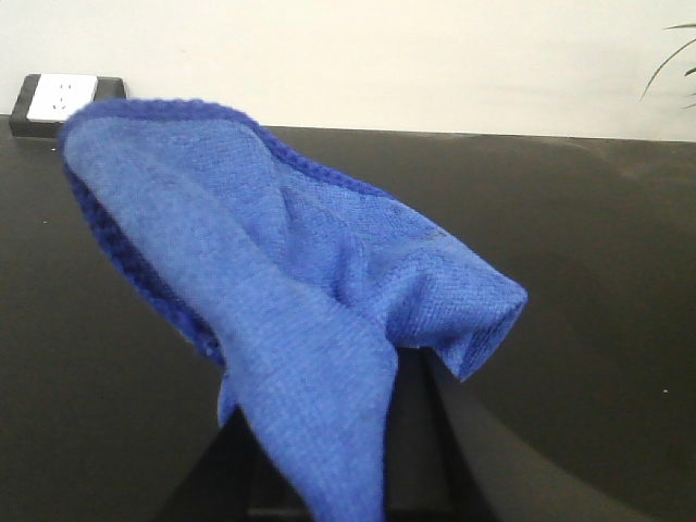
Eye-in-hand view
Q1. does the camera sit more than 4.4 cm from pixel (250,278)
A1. yes

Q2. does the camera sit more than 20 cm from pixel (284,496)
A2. no

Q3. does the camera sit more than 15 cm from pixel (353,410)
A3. no

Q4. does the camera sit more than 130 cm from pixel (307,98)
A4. no

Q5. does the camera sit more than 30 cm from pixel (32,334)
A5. yes

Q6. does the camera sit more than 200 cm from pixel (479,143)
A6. no

